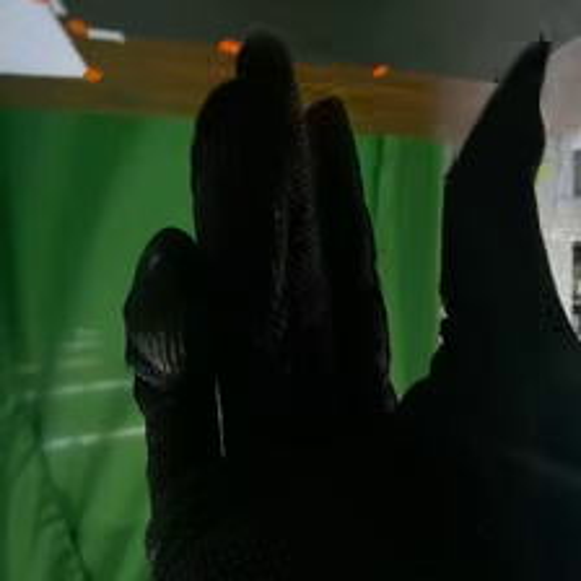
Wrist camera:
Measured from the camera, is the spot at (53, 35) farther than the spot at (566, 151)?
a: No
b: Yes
a
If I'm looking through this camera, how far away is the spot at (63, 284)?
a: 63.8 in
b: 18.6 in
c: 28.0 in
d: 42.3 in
d
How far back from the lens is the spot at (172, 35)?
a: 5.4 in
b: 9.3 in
b
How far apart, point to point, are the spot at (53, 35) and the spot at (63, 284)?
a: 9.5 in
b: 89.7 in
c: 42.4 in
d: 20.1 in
c
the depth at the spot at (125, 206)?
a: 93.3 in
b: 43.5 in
b
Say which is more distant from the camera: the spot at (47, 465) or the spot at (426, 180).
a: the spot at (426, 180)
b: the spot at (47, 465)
a
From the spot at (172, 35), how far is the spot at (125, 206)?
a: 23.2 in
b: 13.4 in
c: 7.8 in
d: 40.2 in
d
